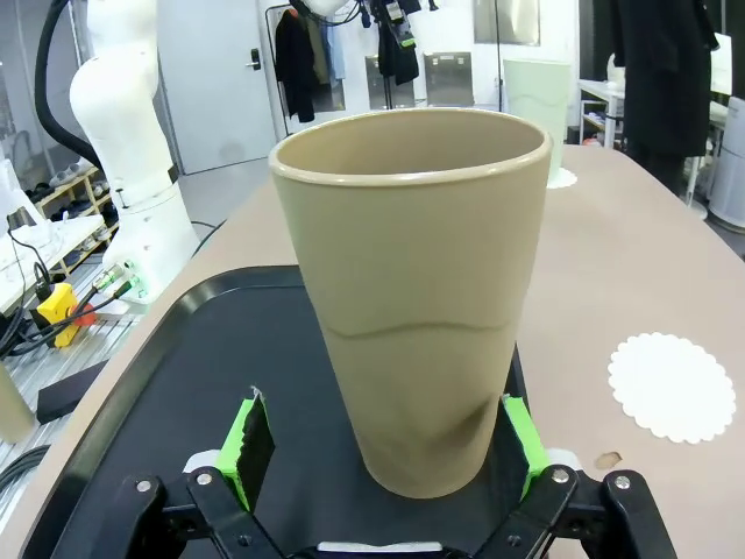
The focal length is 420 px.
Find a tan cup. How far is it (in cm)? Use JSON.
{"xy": [412, 206], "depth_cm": 9.2}
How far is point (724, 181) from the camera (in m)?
1.99
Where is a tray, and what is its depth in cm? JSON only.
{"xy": [247, 320], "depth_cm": 31.3}
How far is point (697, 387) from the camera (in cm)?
21.3
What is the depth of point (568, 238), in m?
0.38
